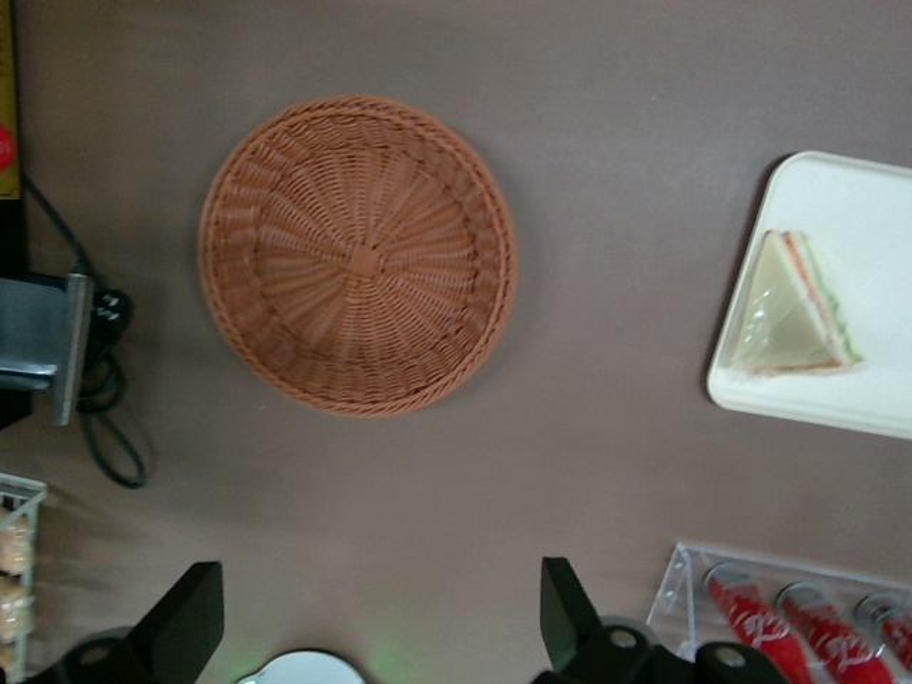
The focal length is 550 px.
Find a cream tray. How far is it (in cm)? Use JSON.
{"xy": [855, 198], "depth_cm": 54.1}
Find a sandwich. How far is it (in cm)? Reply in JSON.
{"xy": [801, 307], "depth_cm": 50.4}
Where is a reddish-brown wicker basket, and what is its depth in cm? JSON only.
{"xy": [355, 252], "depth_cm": 54.6}
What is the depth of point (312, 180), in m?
0.527
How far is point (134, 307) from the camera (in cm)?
57.7
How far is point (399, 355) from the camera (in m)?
0.573
